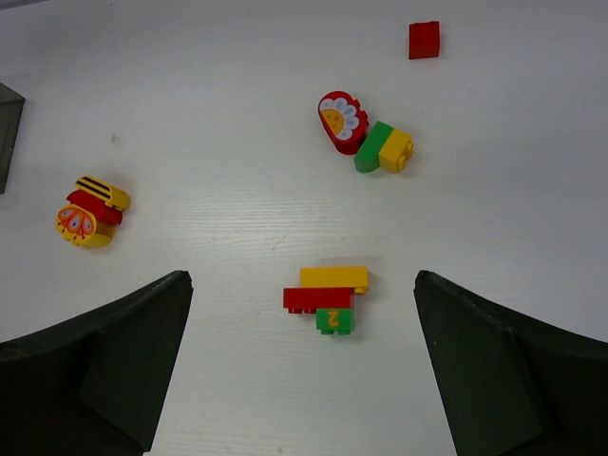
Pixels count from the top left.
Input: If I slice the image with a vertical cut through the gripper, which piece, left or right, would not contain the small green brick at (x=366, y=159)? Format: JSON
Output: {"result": "left"}
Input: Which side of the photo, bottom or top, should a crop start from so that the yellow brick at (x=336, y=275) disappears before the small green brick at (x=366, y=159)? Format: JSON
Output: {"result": "bottom"}
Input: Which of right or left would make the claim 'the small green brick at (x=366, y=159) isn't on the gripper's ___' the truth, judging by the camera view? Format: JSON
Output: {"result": "left"}
